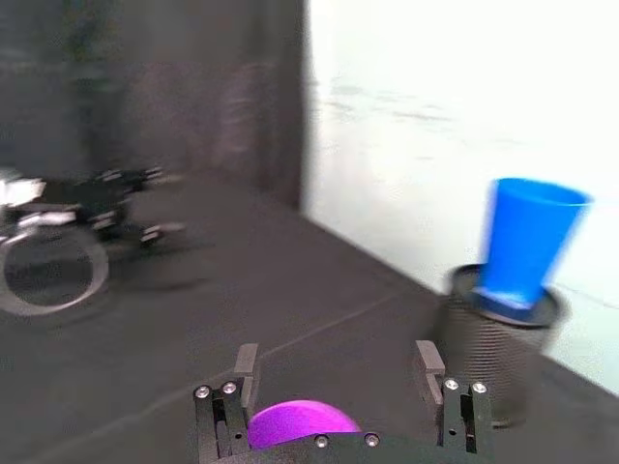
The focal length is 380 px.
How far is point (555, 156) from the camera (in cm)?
56.3
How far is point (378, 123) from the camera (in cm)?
84.9
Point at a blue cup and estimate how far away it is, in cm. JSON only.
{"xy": [536, 213], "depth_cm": 24.7}
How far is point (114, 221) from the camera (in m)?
0.35
